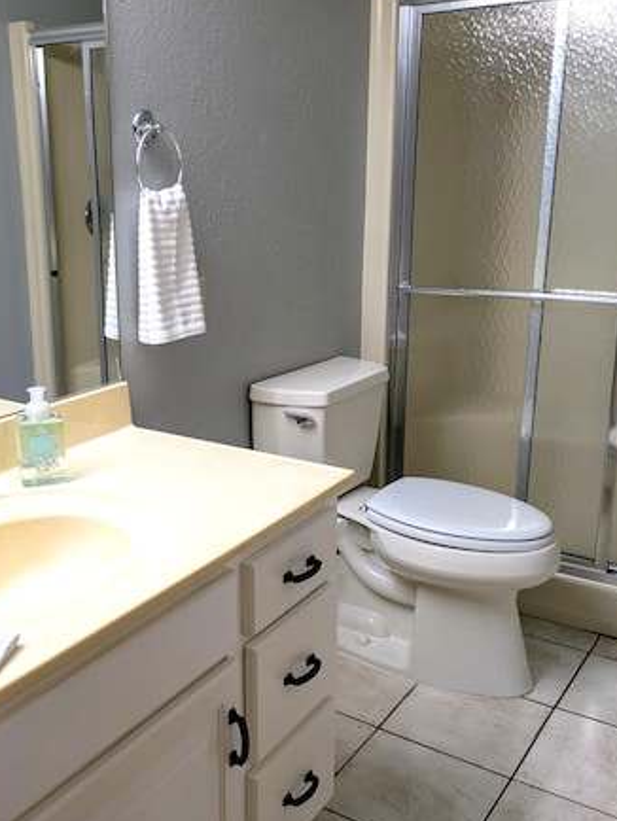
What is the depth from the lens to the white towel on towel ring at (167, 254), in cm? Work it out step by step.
Edges: (172, 185), (171, 343)
Real size across the view ≈ 32.8 cm
Apparent size = sqrt((172 - 171)^2 + (343 - 185)^2) = 158 px
Focal length ≈ 860 px
Depth = focal length * real size / apparent size = 860 * 32.8 / 158 = 178.5 cm
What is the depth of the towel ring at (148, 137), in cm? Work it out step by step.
Edges: (137, 112), (144, 186)
Real size across the view ≈ 15.2 cm
Apparent size = sqrt((144 - 137)^2 + (186 - 112)^2) = 74 px
Depth = focal length * real size / apparent size = 860 * 15.2 / 74 = 176.6 cm
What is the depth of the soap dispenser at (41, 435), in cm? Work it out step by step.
Edges: (35, 385), (44, 485)
Real size across the view ≈ 17.4 cm
Apparent size = sqrt((44 - 35)^2 + (485 - 385)^2) = 100 px
Depth = focal length * real size / apparent size = 860 * 17.4 / 100 = 149.6 cm
